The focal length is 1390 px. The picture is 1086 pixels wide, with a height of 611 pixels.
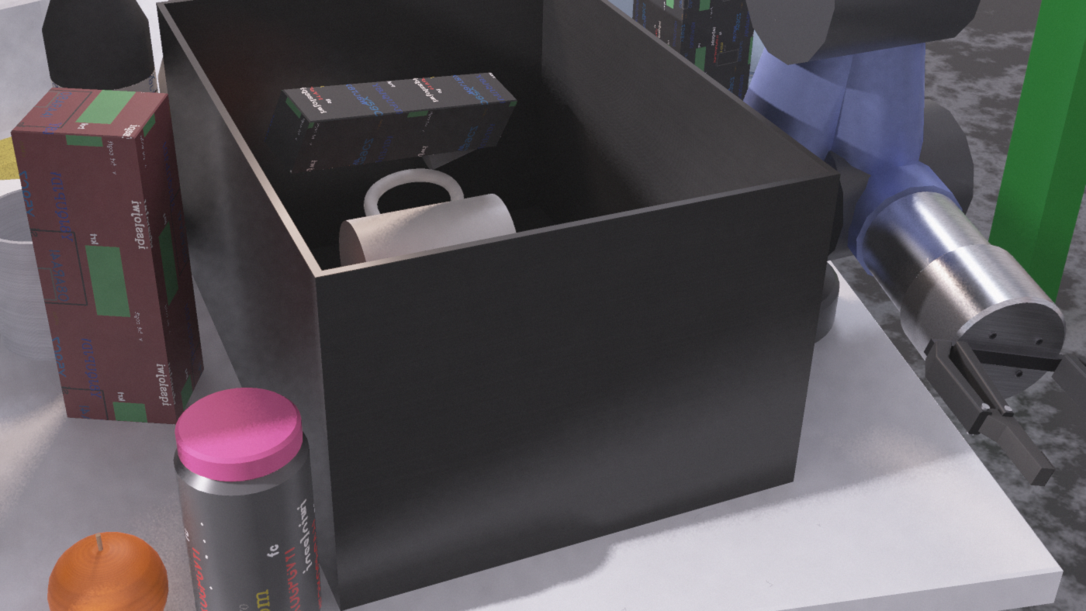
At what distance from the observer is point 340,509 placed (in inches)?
29.38

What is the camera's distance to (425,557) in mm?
790

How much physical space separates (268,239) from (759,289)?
0.277 metres

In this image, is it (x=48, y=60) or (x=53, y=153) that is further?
(x=48, y=60)

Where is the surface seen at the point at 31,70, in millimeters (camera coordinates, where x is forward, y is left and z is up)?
(2048, 753, 345)

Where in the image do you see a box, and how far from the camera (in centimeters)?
(112, 252), 85.6 centimeters

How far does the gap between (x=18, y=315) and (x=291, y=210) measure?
22.5 centimetres

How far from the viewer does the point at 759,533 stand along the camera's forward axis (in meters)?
0.847

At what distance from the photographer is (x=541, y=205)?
1.183 metres

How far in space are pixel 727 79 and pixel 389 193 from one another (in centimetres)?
29.6

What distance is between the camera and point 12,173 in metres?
1.896

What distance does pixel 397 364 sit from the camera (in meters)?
0.713

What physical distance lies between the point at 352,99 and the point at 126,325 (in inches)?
8.21

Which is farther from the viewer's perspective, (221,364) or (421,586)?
(221,364)

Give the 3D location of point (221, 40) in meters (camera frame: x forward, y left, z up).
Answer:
(1.002, 0.232, 0.191)

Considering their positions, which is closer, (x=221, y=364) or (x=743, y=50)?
(x=221, y=364)

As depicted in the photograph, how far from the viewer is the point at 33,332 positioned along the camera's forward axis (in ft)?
3.190

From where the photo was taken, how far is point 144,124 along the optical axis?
82.9 centimetres
